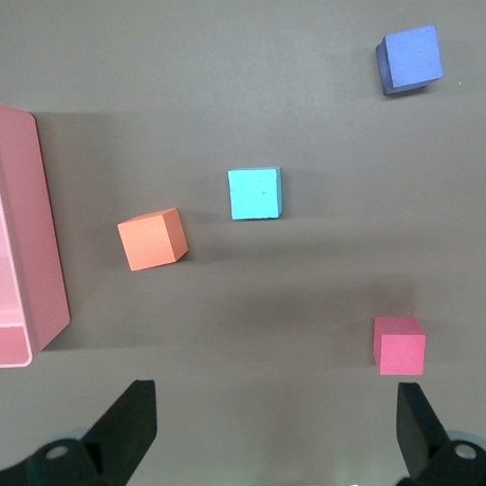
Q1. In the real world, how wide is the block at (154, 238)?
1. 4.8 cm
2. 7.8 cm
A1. 2

